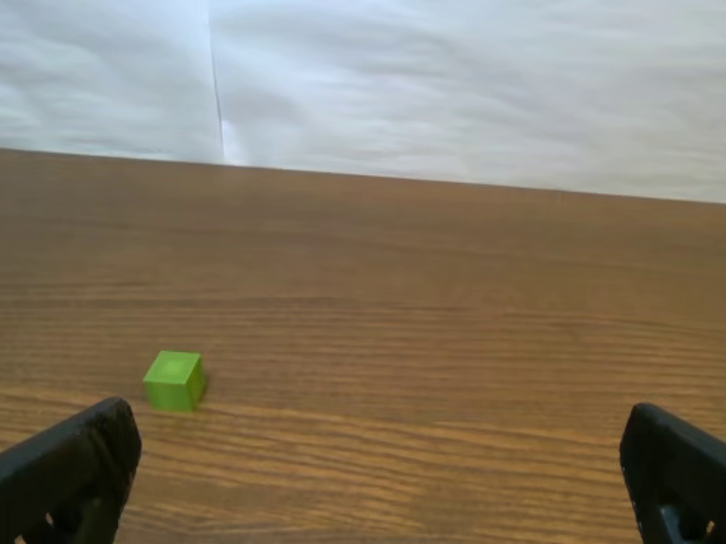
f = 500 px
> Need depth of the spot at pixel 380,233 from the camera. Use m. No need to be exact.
0.51 m.
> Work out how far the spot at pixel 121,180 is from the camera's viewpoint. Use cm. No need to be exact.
59 cm.
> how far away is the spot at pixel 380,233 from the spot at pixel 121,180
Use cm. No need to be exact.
32 cm.
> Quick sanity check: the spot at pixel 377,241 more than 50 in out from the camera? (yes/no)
No.
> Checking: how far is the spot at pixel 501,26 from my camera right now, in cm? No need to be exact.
53 cm.
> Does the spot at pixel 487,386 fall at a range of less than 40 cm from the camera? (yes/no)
Yes.
